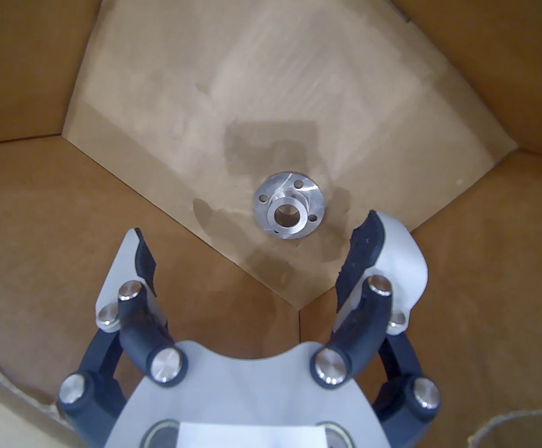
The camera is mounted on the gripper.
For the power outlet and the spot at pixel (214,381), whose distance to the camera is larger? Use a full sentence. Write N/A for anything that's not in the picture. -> N/A
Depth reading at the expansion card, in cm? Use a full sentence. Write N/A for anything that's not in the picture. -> N/A
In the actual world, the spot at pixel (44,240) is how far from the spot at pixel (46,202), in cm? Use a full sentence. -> The 3D distance between the spot at pixel (44,240) and the spot at pixel (46,202) comes to 3.3 cm.
